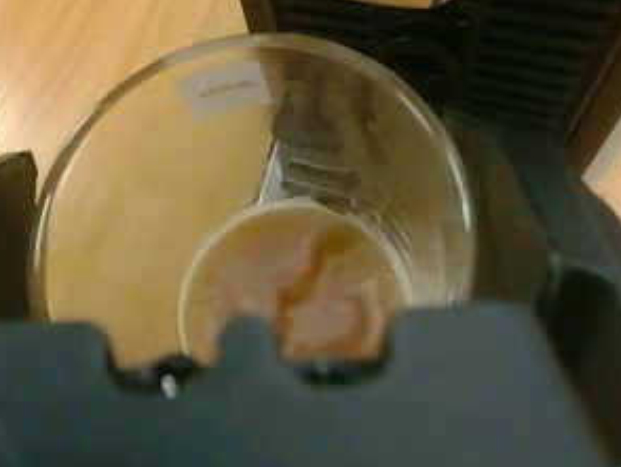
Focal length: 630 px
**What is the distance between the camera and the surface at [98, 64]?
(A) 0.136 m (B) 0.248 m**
B

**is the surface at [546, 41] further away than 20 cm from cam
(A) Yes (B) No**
B

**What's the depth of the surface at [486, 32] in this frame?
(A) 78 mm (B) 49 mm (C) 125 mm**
C

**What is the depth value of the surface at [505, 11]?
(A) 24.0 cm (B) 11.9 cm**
B

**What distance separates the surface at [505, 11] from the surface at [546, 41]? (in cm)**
1.1 cm

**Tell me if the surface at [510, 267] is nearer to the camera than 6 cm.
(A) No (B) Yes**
A

